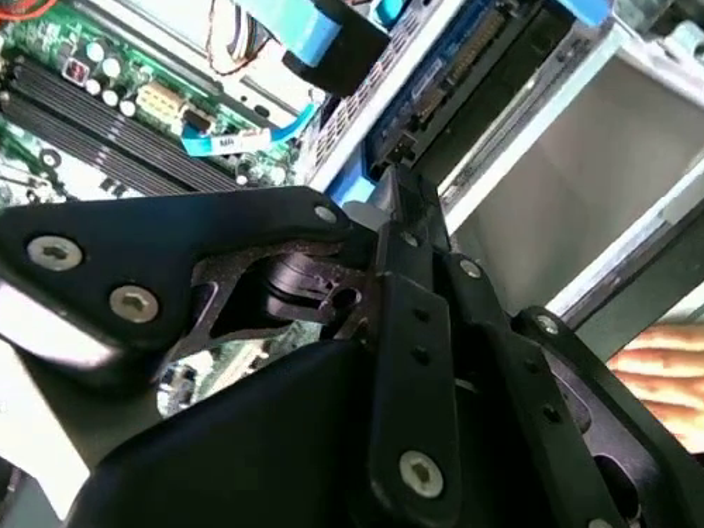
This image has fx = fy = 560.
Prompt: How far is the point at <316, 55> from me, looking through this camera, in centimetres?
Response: 8.8 centimetres

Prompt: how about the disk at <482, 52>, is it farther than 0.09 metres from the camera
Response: Yes

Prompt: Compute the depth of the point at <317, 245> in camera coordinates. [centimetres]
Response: 11.0 centimetres

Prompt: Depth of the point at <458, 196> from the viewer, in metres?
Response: 0.165 metres

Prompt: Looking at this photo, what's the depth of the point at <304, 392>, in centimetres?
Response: 7.8 centimetres

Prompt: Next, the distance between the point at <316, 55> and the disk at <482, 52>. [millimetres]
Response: 69 millimetres

